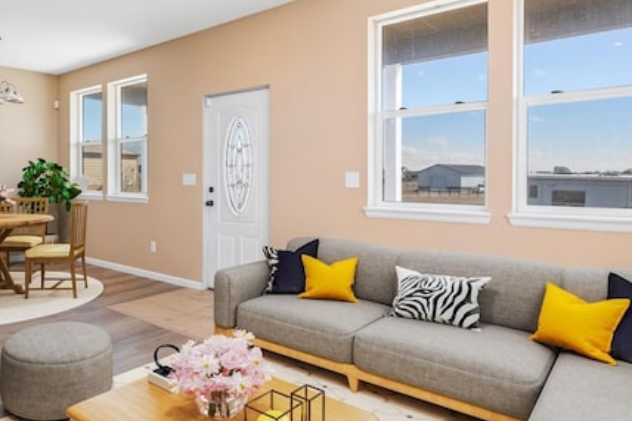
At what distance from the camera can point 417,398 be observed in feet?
8.61

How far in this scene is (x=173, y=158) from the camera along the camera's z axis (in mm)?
5190

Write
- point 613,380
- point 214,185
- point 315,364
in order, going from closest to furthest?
point 613,380 < point 315,364 < point 214,185

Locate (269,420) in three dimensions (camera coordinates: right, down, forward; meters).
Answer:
(-0.15, 0.67, 1.52)

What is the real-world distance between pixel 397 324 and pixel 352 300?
0.49 m

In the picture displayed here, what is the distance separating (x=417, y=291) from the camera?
2.90 metres

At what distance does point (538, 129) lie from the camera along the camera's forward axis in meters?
3.14

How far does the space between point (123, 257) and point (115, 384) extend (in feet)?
11.2

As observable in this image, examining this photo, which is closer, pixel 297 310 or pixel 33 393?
pixel 33 393

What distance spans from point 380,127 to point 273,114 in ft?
3.54

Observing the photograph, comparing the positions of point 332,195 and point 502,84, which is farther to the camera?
point 332,195

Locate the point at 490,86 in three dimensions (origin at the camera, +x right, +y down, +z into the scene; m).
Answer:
(1.16, -0.84, 3.18)

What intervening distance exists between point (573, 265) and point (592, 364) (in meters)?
0.83

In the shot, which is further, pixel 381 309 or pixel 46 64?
pixel 46 64

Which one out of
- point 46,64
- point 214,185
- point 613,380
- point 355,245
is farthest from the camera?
point 46,64

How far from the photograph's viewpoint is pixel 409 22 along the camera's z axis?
360cm

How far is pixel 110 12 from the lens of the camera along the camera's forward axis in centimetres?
419

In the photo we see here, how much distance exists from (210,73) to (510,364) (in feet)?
12.6

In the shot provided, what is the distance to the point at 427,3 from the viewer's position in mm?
3385

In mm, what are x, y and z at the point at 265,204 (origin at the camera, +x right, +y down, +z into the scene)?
(-503, -63, 4463)

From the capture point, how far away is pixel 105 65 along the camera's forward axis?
235 inches

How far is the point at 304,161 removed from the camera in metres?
4.09

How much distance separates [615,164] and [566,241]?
54 centimetres
